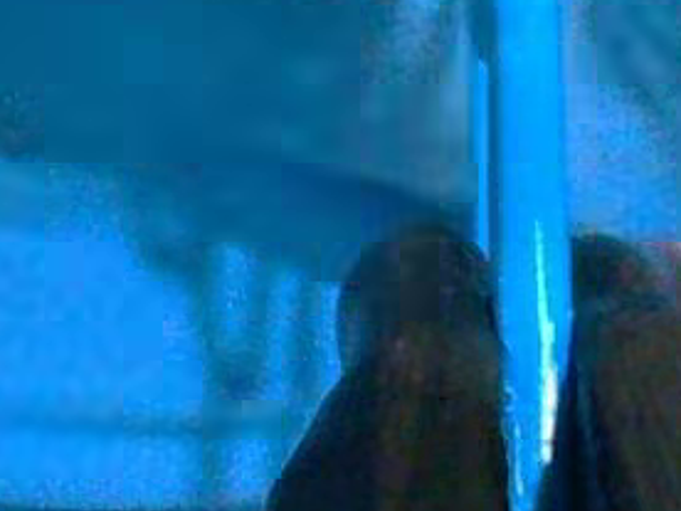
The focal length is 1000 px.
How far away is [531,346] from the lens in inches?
3.01

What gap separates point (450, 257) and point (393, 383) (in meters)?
0.020

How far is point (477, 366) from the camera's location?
0.070 meters

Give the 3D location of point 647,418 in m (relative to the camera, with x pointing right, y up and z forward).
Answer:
(0.021, -0.011, 0.066)

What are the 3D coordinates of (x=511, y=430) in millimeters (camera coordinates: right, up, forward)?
(13, -13, 73)

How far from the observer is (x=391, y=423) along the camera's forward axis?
64 millimetres

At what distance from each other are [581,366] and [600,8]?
0.064 metres

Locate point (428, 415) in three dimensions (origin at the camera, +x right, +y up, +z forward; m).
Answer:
(0.006, -0.010, 0.065)

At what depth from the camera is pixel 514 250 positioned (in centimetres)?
8.1

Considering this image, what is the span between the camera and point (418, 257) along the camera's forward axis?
0.277 ft

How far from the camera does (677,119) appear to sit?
0.399ft

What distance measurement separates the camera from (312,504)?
63 millimetres

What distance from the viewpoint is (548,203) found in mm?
84

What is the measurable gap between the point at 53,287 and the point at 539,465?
0.127m

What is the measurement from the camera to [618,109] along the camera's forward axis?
0.406 feet
